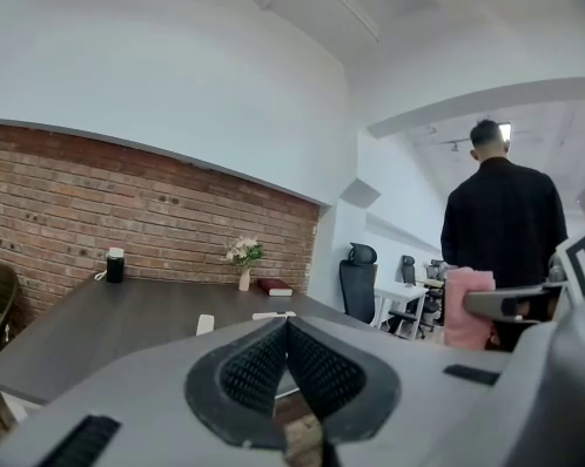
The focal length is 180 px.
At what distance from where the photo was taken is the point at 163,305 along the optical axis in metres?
0.568

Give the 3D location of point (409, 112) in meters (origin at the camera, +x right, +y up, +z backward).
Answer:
(0.867, 0.882, -1.006)

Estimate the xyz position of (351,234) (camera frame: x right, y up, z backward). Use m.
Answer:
(0.503, -0.007, -1.460)

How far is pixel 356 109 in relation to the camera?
4.581ft

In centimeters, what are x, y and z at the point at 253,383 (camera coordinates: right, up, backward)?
(-1.9, -7.5, -7.1)

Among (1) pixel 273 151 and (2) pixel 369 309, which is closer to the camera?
(1) pixel 273 151

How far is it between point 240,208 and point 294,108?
833 mm

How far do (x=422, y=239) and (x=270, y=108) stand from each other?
10.907ft

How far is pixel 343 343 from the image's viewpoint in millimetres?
75

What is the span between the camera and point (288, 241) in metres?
1.325

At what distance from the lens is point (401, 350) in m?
0.066

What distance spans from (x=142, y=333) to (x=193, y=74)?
49.28 inches

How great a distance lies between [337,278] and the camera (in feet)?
4.505

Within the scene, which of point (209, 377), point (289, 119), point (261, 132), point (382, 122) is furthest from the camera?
point (382, 122)

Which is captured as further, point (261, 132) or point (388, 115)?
point (388, 115)

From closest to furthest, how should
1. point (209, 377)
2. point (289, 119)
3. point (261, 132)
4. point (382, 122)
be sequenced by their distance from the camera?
point (209, 377) → point (261, 132) → point (289, 119) → point (382, 122)

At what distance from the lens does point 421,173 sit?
113.07 inches

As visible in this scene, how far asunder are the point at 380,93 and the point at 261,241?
5.246 ft

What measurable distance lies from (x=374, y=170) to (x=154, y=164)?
5.134ft

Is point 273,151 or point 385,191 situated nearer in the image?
point 273,151

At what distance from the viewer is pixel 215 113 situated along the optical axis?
2.669 feet

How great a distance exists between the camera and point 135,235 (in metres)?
0.733

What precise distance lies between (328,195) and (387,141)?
1.531m
